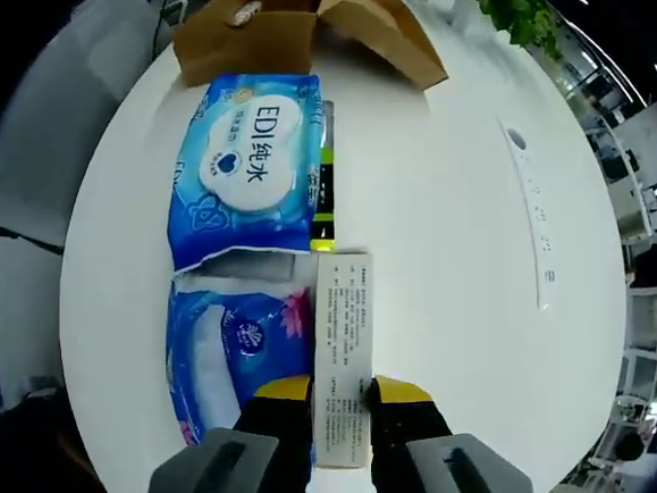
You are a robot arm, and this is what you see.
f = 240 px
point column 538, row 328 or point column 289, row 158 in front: point column 289, row 158
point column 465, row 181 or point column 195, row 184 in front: point column 195, row 184
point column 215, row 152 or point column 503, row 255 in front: point column 215, row 152
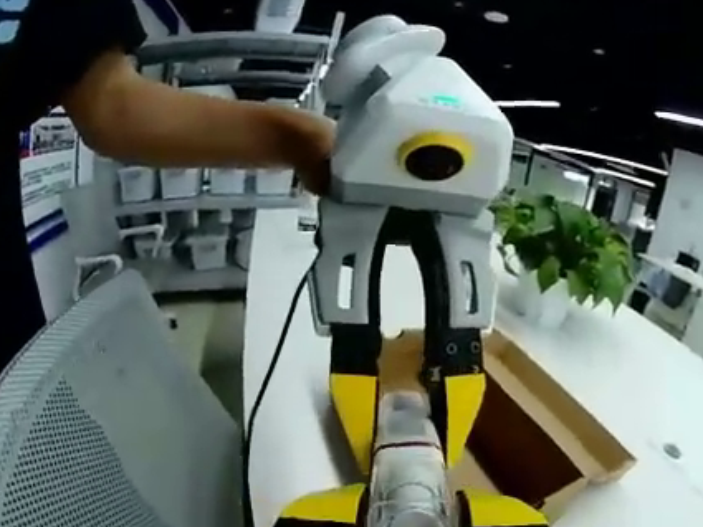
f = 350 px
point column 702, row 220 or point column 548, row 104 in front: point column 702, row 220
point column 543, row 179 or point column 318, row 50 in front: point column 318, row 50
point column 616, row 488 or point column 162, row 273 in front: point column 616, row 488
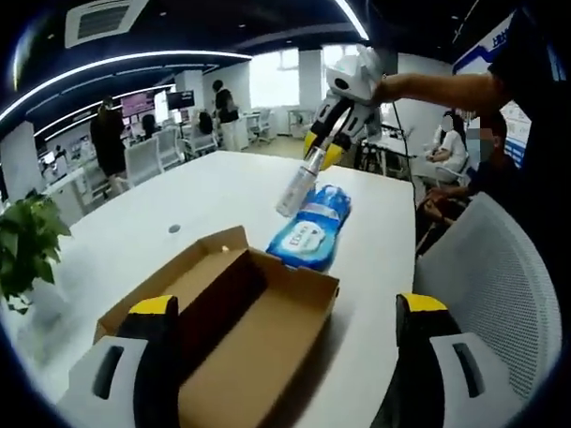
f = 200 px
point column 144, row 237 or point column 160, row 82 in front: point column 144, row 237
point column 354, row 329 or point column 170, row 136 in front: point column 354, row 329
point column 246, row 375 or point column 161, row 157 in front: point column 246, row 375
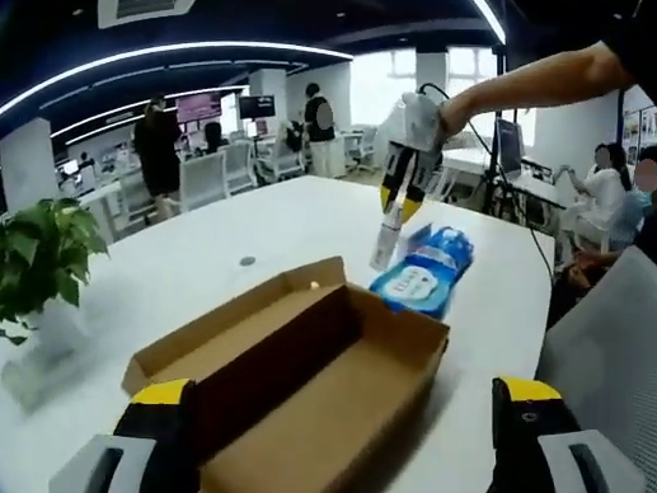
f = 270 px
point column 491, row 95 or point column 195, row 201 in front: point column 491, row 95
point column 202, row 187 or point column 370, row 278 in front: point column 370, row 278
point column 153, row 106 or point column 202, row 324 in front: point column 202, row 324
